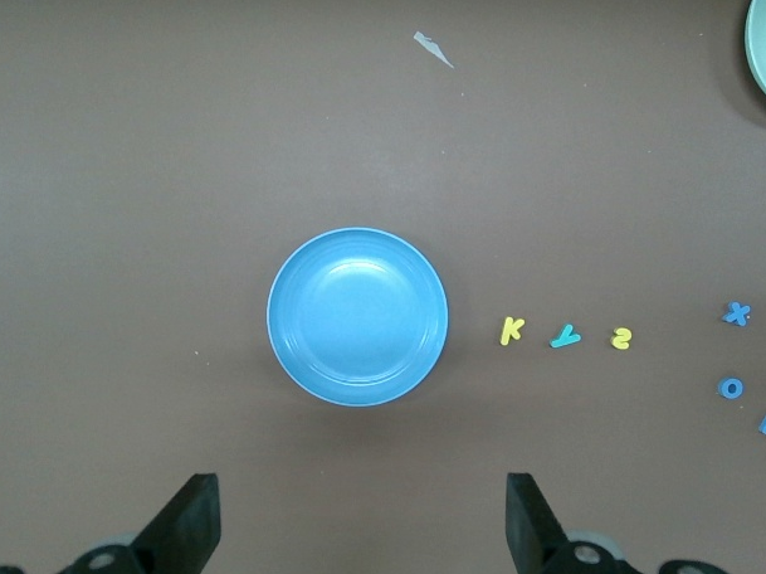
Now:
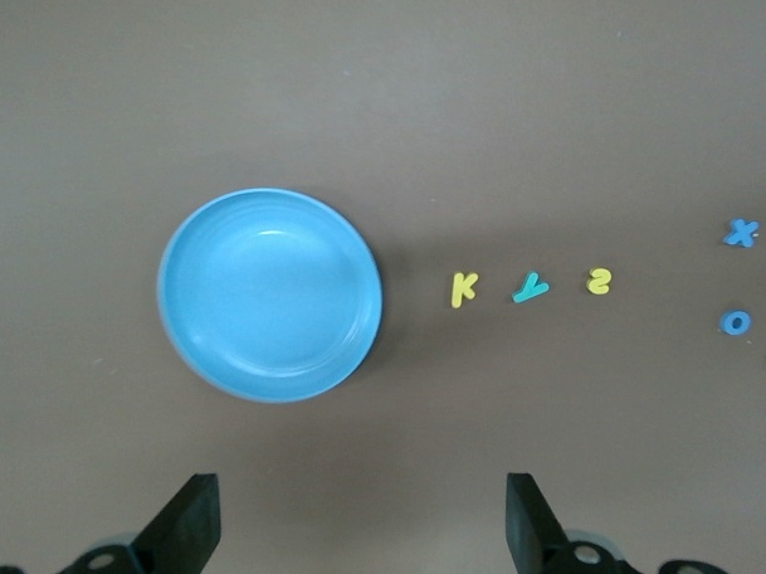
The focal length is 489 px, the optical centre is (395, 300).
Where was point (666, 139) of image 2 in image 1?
[681, 232]
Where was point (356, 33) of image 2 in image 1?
[455, 125]
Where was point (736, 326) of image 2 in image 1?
[731, 391]
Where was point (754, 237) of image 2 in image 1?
[746, 318]
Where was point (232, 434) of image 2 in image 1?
[297, 432]
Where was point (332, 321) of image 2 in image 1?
[402, 343]
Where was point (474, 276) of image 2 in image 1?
[521, 321]
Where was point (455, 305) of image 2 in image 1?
[504, 343]
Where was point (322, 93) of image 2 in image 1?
[422, 164]
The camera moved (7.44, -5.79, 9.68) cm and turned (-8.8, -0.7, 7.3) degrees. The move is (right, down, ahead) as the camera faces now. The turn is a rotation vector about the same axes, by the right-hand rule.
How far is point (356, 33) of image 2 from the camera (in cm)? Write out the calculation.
Same point in image 1: (455, 125)
Lens distortion: small
Without the rotation = (455, 125) rotated by (8.8, 0.7, -7.3) degrees = (436, 27)
Disparity in x = 436 − 356 = 80 px
Pixels from centre = 436 − 395 = 41 px
Depth = (focal length × move right − pixels from centre × move ahead) / disparity = (489 × 7.44 − 41 × 9.68) / 80 = (3638.16 − 396.88) / 80 = 3241.28 / 80 = 40.5 cm
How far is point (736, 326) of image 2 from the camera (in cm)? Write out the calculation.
Same point in image 1: (731, 391)
Lens distortion: small
Without the rotation = (731, 391) rotated by (8.8, 0.7, -7.3) degrees = (741, 272)
Disparity in y = 272 − 326 = -54 px
Pixels from centre = 272 − 300 = -28 px
Depth = (focal length × move down − pixels from centre × move ahead) / disparity = (489 × (-5.79) − (-28) × 9.68) / (-54) = (-2831.31 − (-271.04)) / (-54) = -2560.27 / (-54) = 47.4 cm
